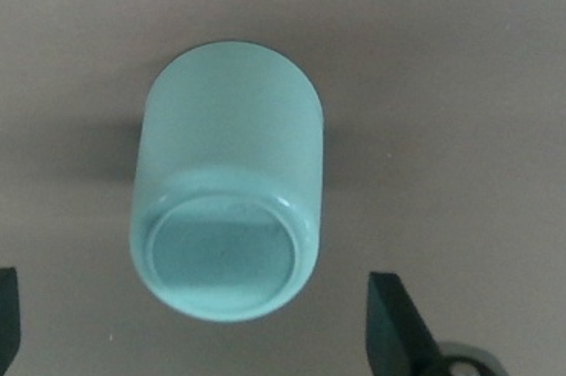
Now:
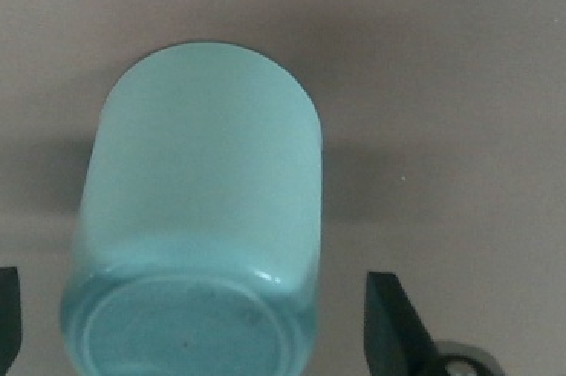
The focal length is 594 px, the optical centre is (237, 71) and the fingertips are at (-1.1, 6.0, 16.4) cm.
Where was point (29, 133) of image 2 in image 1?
[89, 113]
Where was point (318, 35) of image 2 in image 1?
[322, 37]
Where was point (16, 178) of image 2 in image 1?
[75, 150]
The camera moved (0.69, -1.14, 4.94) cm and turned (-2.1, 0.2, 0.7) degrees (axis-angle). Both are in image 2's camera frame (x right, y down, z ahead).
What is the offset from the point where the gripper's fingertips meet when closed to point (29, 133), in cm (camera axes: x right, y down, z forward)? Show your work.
Match in image 1: (89, 113)
Lens distortion: small
Corrected for the turn = (89, 113) rotated by (2.1, -0.2, -0.7) degrees = (87, 93)
Shift in x = 87 - 29 = 58 px
Pixels from centre = 87 - 237 = -150 px
Depth = (focal length × move right - pixels from centre × move ahead) / shift = (594 × 0.69 - (-150) × 4.94) / 58 = (409.86 - (-741)) / 58 = 1150.86 / 58 = 19.8 cm
Right of the camera = (x - centre x) × depth / focal length = (29 - 237) × 19.8 / 594 = -6.9 cm
Down from the camera = (y - centre y) × depth / focal length = (133 - 71) × 19.8 / 594 = 2.1 cm
Offset = (right, down, depth) - fingertips = (-6.9, 2.1, 19.8) - (-1.1, 6.0, 16.4) = (-5.8, -3.9, 3.4) cm
Between the fingers? no
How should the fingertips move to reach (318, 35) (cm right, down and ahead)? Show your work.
Match in image 1: (322, 37)
Lens distortion: small
Corrected for the turn = (322, 37) rotated by (2.1, -0.2, -0.7) degrees = (320, 14)
Shift in y = 14 - 35 = -21 px
Pixels from centre = 14 - 71 = -57 px
Depth = (focal length × move down - pixels from centre × move ahead) / shift = (594 × (-1.14) - (-57) × 4.94) / (-21) = (-677.16 - (-281.58)) / (-21) = -395.58 / (-21) = 18.8 cm
Right of the camera = (x - centre x) × depth / focal length = (318 - 237) × 18.8 / 594 = 2.6 cm
Down from the camera = (y - centre y) × depth / focal length = (35 - 71) × 18.8 / 594 = -1.1 cm
Offset = (right, down, depth) - fingertips = (2.6, -1.1, 18.8) - (-1.1, 6.0, 16.4) = (3.7, -7.1, 2.4) cm
Between the fingers? no
